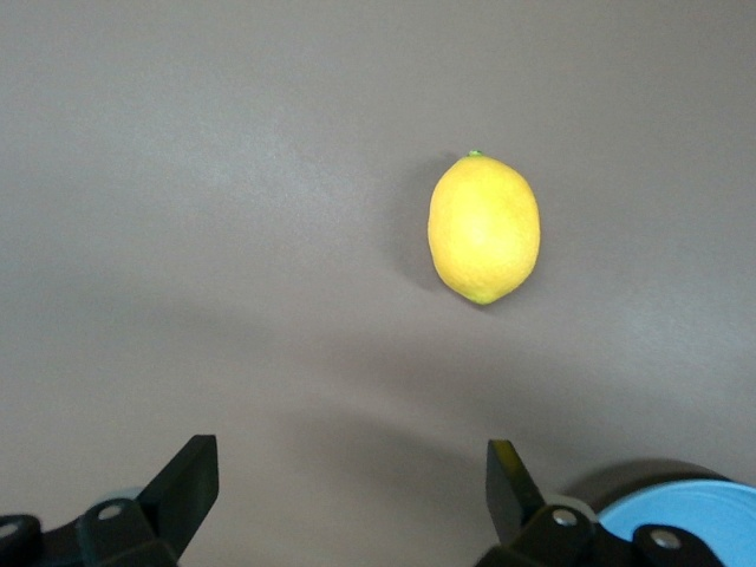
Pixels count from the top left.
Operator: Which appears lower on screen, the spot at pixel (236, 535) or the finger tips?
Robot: the spot at pixel (236, 535)
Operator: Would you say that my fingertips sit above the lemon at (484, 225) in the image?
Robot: no
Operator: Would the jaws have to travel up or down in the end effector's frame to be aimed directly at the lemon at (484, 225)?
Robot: up
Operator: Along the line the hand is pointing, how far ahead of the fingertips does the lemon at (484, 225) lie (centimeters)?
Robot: 9.2 centimeters
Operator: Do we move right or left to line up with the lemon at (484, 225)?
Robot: right
